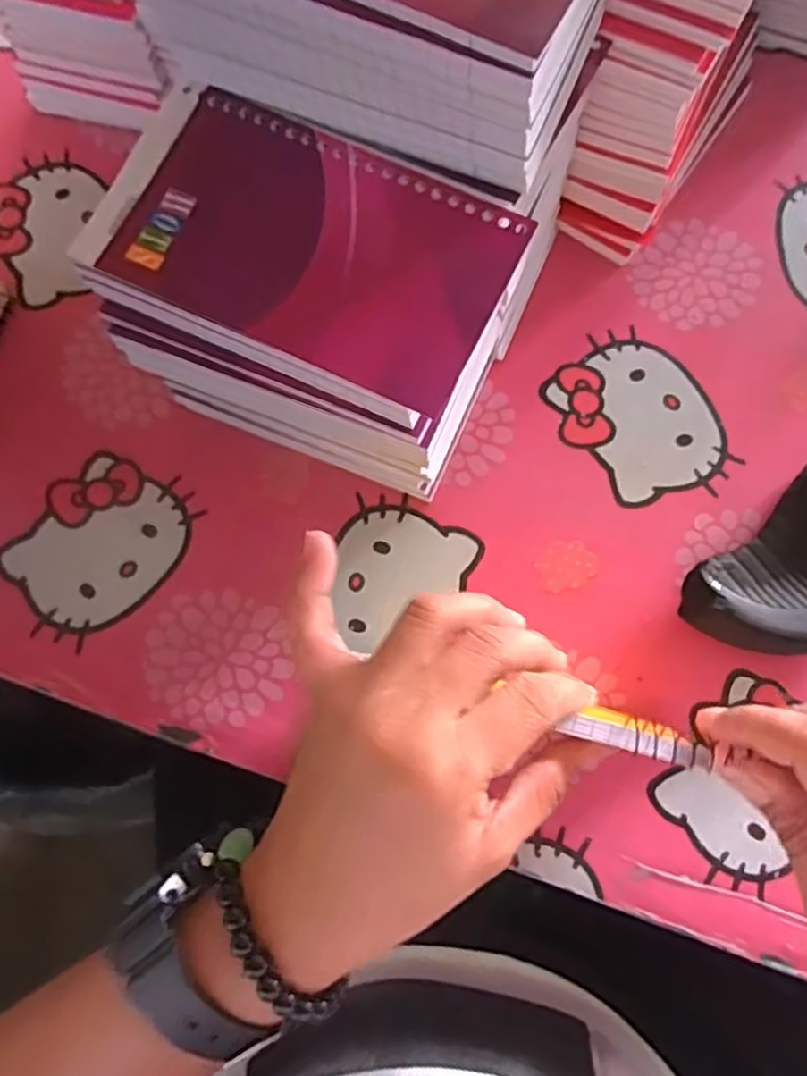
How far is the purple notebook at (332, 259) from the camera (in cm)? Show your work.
Opposite edges: (119, 172), (485, 334)
Physical size: about 14.0 cm
Size in the image = sqrt((485 - 119)^2 + (334 - 172)^2) = 400 px
Focal length: about 710 px
Distance from the camera = focal length * physical size / size in the image = 710 * 14.0 / 400 = 24.9 cm
